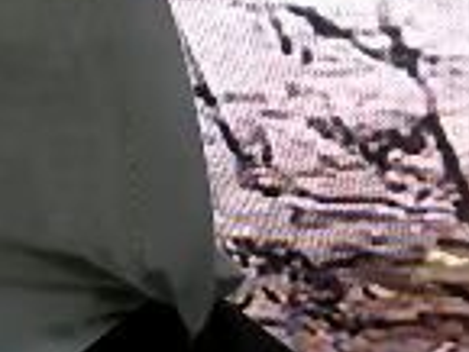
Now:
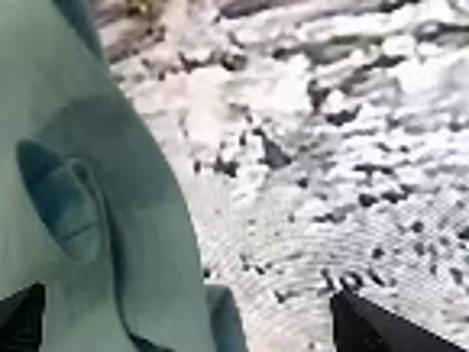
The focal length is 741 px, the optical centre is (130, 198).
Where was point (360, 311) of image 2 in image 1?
on the gripper
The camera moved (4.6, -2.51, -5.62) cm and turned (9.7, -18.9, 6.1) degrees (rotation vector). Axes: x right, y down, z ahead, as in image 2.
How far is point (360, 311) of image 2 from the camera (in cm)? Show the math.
In image 1: it moves with the camera, so can't triangulate
Depth ≈ 15.4 cm
